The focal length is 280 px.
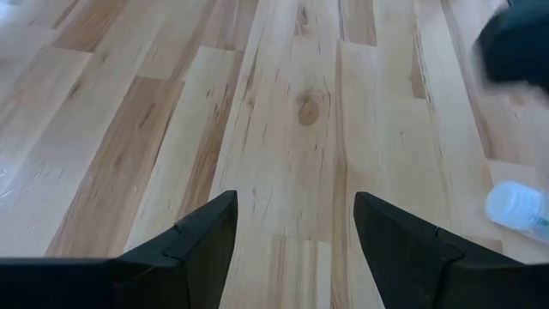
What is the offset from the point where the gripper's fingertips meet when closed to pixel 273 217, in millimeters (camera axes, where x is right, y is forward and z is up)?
(-12, 83, -23)

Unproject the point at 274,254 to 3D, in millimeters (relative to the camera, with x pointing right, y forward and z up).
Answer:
(-1, 181, -64)

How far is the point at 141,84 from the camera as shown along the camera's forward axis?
0.234 metres

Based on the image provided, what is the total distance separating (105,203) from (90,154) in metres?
0.042

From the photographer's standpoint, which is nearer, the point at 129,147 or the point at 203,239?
the point at 203,239

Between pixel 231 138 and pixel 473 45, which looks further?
pixel 473 45

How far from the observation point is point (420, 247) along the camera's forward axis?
68mm

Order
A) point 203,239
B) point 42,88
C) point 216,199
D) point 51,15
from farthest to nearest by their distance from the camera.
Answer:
point 51,15 → point 42,88 → point 216,199 → point 203,239

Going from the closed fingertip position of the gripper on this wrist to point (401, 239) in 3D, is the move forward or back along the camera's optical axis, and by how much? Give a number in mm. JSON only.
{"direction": "back", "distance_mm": 34}

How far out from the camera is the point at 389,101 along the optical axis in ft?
0.832

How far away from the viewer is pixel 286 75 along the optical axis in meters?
0.256

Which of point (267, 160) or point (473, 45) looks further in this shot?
point (473, 45)

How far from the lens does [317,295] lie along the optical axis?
0.564 feet

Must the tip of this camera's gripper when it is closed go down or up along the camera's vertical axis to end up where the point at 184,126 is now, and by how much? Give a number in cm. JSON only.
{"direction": "up", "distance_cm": 4.3}

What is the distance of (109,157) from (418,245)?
206 mm

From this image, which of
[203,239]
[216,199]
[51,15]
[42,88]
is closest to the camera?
[203,239]

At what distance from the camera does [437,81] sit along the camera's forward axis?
273 millimetres

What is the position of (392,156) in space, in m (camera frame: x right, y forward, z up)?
(0.095, 0.226, 0.000)

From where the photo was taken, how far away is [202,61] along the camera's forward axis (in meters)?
0.253

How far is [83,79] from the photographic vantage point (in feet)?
0.756

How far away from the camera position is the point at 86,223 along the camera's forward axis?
0.177 metres

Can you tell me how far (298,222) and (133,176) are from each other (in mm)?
121

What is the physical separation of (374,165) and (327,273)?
92 millimetres

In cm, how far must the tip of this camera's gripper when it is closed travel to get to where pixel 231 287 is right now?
9.3

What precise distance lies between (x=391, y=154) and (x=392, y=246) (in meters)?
0.161

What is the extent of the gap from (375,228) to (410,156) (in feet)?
0.527

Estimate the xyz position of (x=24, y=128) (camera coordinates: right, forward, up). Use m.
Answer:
(-0.187, 0.204, 0.021)
